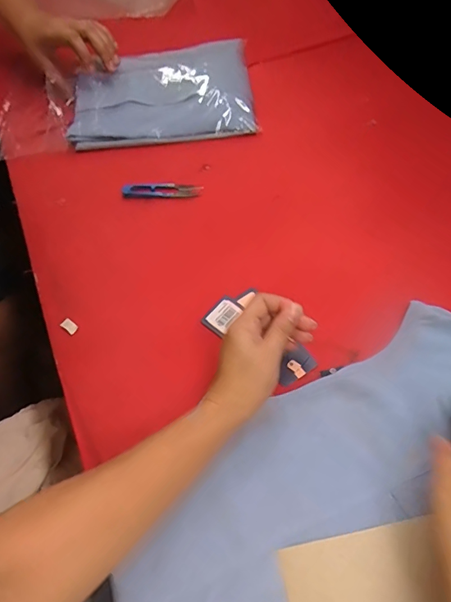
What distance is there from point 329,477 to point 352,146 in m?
0.456

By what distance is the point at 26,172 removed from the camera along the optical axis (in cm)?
63.8

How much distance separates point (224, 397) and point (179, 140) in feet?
1.407

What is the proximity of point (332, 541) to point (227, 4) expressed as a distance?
0.903m

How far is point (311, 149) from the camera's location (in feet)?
2.046

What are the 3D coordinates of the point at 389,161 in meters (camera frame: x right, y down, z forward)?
(0.226, -0.189, 0.608)

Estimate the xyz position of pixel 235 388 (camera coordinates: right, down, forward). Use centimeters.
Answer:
(0.9, 7.6, 36.7)

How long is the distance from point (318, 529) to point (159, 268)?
0.350 metres

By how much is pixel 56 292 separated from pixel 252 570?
367mm

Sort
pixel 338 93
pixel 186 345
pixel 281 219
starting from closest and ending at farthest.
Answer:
pixel 186 345 → pixel 281 219 → pixel 338 93

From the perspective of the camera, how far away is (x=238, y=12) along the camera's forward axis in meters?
0.835

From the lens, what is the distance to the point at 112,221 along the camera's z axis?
58.3 centimetres

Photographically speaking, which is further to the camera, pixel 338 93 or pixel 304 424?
pixel 338 93

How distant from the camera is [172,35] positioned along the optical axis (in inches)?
32.13

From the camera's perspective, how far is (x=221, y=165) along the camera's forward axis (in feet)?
2.056

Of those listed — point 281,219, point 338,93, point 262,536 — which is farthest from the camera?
point 338,93

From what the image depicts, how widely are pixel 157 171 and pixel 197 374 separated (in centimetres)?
29.7

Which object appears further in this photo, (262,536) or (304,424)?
(304,424)

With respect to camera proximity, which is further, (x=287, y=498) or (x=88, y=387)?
(x=88, y=387)

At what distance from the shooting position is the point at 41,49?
0.684 meters

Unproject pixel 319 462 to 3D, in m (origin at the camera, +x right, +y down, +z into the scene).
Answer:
(0.087, 0.150, 0.387)

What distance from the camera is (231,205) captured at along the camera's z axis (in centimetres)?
58.7

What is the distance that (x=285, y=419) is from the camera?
15.88 inches
